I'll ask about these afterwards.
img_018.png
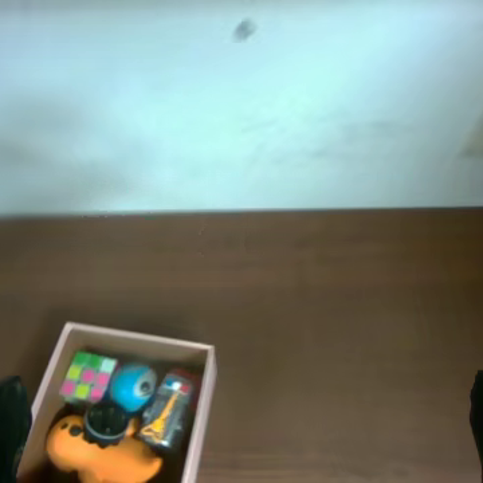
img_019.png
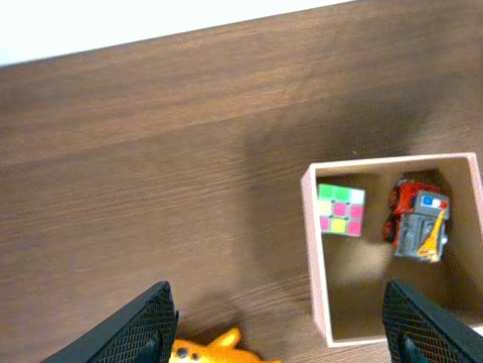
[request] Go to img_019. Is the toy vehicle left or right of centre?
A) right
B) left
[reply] A) right
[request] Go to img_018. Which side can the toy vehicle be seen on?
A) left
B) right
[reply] A) left
